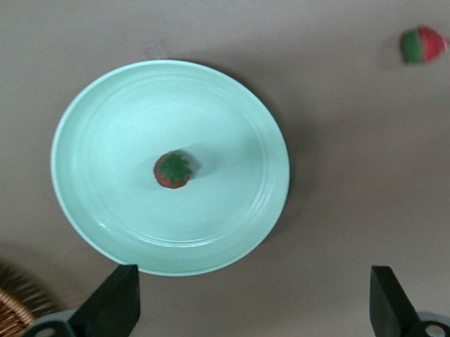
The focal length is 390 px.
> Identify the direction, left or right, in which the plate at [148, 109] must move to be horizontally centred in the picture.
right
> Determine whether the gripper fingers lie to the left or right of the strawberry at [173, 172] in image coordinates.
right
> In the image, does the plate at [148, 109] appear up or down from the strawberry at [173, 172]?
up
